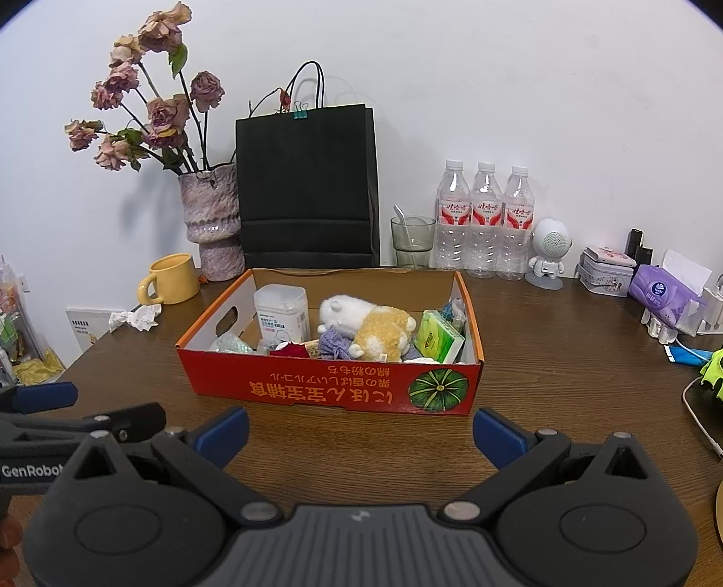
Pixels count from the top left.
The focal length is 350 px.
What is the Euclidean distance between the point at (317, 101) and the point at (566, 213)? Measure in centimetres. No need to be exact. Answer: 55 centimetres
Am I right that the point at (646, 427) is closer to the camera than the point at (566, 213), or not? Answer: yep
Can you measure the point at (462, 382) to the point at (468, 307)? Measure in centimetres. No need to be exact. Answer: 12 centimetres
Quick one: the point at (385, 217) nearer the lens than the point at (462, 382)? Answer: nope
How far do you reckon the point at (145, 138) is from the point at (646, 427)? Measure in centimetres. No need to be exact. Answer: 97 centimetres
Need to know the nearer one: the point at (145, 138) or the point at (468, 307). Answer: the point at (468, 307)
